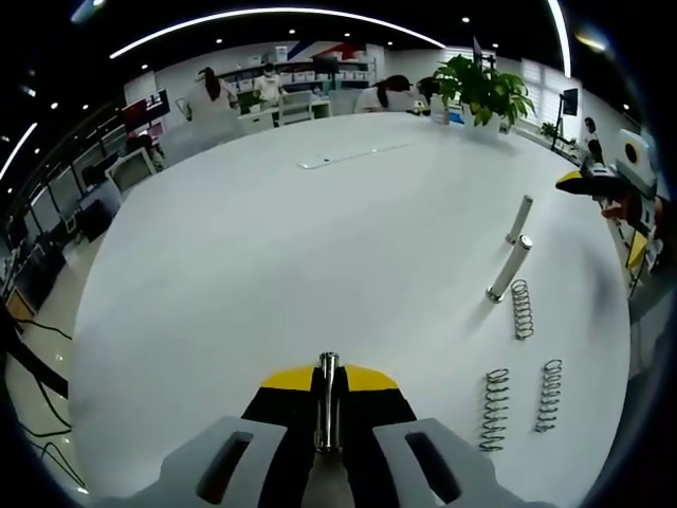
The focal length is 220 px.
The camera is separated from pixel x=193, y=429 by 9.0cm.
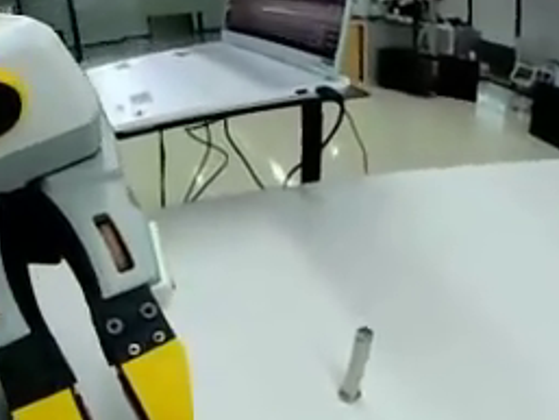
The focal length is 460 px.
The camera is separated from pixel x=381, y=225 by 53.1cm.
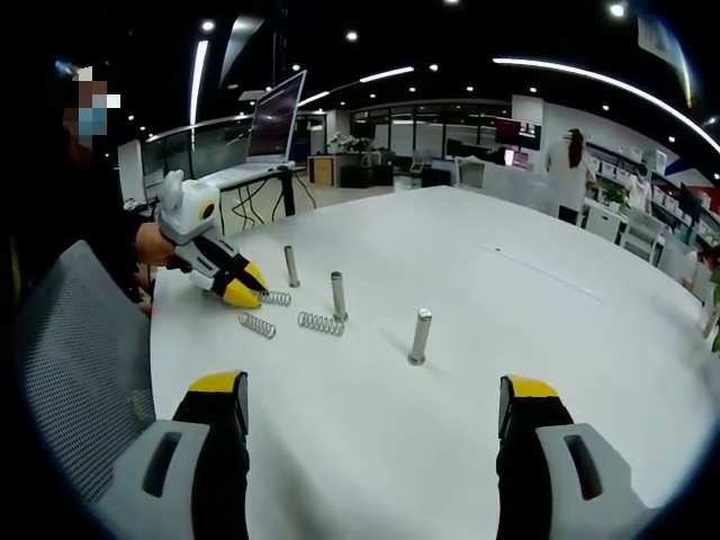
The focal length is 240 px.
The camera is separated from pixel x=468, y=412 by 16.2cm.
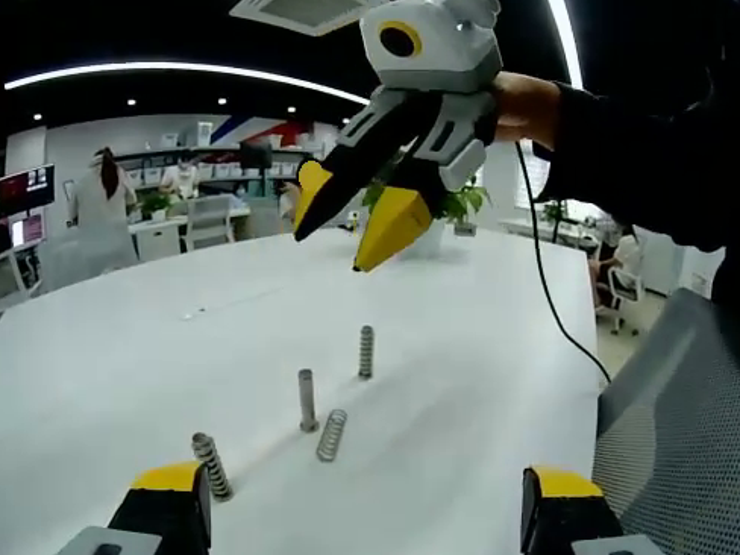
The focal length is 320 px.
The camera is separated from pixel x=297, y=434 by 24.4cm.
